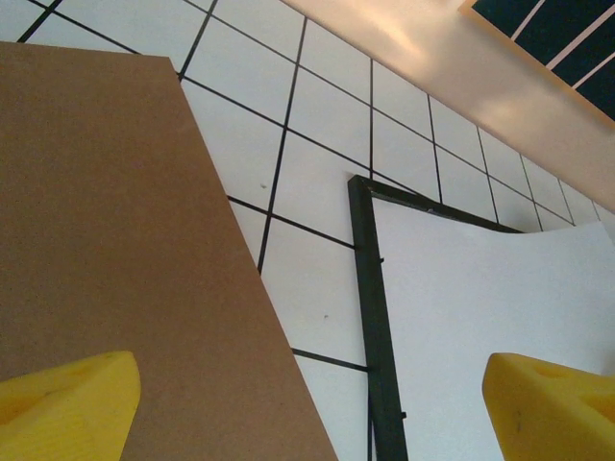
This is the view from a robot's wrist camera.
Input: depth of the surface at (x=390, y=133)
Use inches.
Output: ~17.3 inches
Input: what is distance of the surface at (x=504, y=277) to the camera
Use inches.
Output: ~16.8 inches
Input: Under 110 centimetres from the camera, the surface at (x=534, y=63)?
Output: yes
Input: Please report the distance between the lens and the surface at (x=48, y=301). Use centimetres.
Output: ~19.8 centimetres
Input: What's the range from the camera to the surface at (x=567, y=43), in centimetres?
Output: ~46.5 centimetres
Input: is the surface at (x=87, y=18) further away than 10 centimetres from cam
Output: yes
